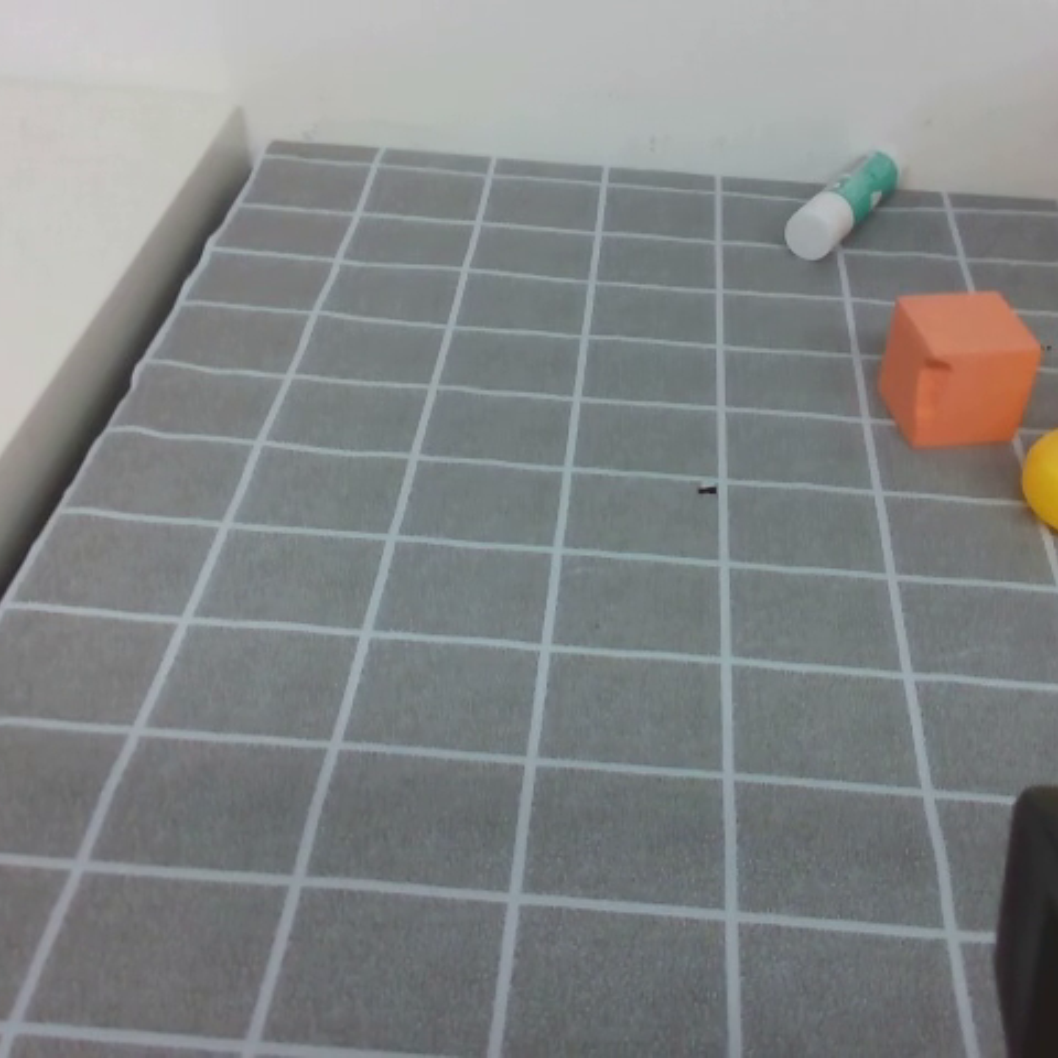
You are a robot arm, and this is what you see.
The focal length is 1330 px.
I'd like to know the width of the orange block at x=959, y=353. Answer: The orange block at x=959, y=353: about 5.1 centimeters.
